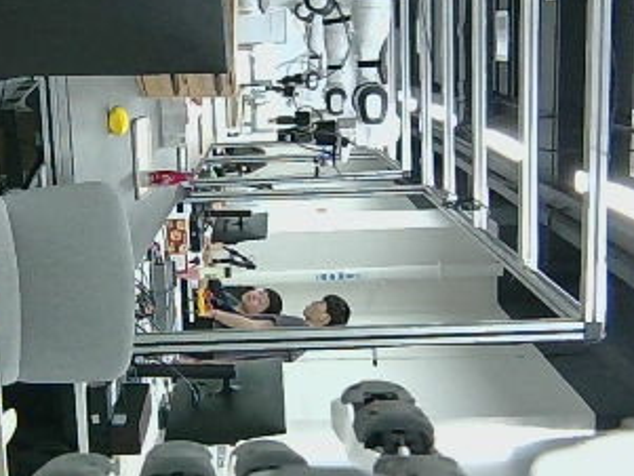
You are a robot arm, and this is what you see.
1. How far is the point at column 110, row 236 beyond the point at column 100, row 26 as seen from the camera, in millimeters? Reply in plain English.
Close to 665 mm.
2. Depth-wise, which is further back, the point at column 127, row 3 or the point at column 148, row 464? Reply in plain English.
The point at column 127, row 3 is farther.
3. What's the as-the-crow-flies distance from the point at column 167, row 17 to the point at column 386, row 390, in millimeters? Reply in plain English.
512 mm or so.
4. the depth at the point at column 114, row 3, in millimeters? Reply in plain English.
That's 698 mm.
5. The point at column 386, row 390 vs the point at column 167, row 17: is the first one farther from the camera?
no
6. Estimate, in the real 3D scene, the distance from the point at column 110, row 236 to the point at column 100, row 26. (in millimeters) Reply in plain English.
roughly 696 mm
